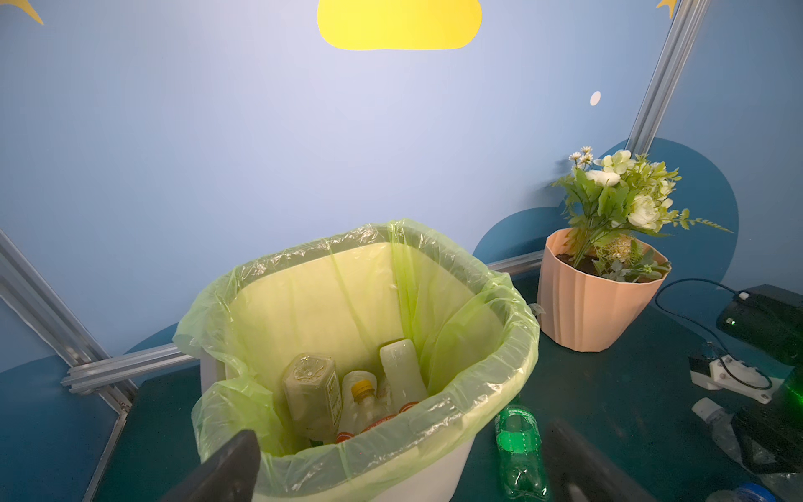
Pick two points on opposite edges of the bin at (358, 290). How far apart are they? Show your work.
True size ≈ 23.7 cm
Opposite edges: (193, 410), (538, 333)
Apparent size = sqrt((538 - 193)^2 + (410 - 333)^2) = 353 px
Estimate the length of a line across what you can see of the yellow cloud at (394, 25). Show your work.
True size ≈ 23.9 cm
Opposite edges: (318, 25), (480, 25)
Apparent size = 480 - 318 = 162 px
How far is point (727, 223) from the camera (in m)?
0.553
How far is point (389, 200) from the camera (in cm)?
52.6
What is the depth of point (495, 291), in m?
0.250
